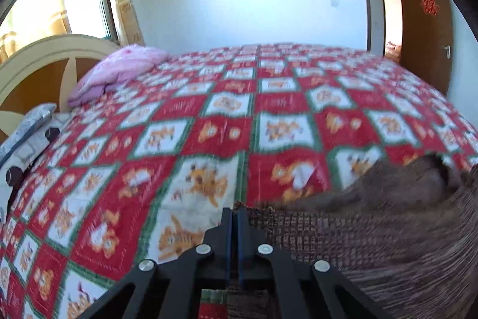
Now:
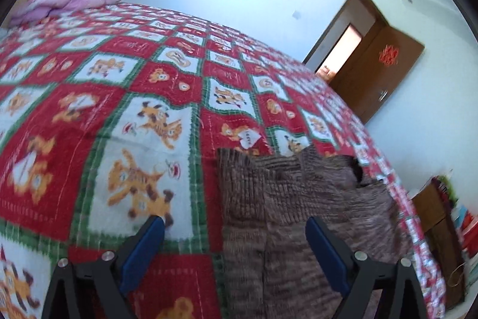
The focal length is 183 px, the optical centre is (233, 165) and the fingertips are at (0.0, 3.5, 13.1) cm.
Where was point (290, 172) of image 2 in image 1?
[345, 209]
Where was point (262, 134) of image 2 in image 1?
[318, 165]
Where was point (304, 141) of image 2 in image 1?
[373, 154]
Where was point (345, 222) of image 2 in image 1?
[410, 262]
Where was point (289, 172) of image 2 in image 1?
[345, 209]
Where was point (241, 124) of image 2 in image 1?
[293, 160]
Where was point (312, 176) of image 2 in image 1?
[381, 203]
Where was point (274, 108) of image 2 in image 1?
[334, 124]
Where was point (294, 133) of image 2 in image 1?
[362, 147]
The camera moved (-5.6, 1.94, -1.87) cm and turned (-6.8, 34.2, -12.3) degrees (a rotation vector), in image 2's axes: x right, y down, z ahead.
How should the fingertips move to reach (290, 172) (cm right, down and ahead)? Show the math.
In image 1: (345, 209)
Lens distortion: too large to triangulate
Depth ≈ 16.7 cm
Right of the camera = (x - centre x) * depth / focal length = (290 - 233) * 16.7 / 183 = 5.2 cm
Down from the camera = (y - centre y) * depth / focal length = (172 - 165) * 16.7 / 183 = 0.6 cm
From the fingertips = (right, down, depth) - fingertips = (5.2, 0.6, 16.7) - (0.0, 3.5, 13.1) = (5.2, -2.9, 3.6) cm
If I closed now, would that point be between the fingertips? no
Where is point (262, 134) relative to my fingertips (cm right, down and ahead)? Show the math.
In image 1: (318, 165)
Lens distortion: too large to triangulate
Depth ≈ 20.1 cm
Right of the camera = (x - centre x) * depth / focal length = (262 - 233) * 20.1 / 183 = 3.2 cm
Down from the camera = (y - centre y) * depth / focal length = (134 - 165) * 20.1 / 183 = -3.4 cm
From the fingertips = (right, down, depth) - fingertips = (3.2, -3.4, 20.1) - (0.0, 3.5, 13.1) = (3.2, -6.9, 7.0) cm
If I closed now, would that point be between the fingertips? no
